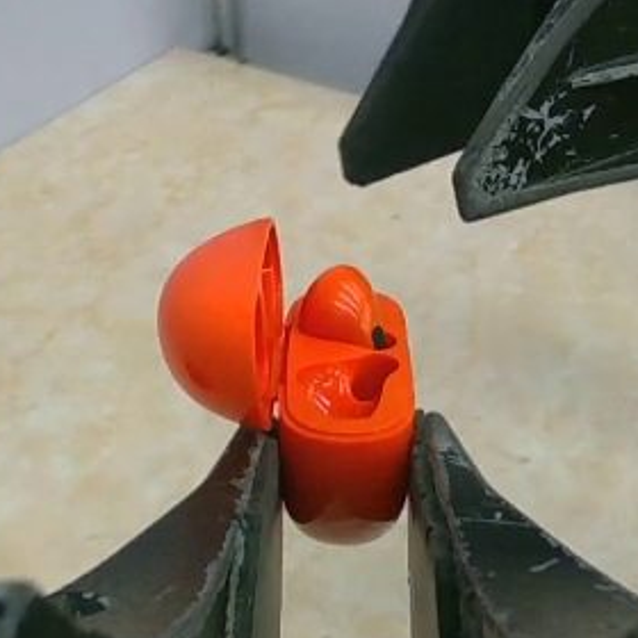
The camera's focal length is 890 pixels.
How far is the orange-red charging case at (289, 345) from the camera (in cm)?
13.3
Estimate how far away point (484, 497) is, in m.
0.10
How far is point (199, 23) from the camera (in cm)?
96.5
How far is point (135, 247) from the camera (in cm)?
67.4
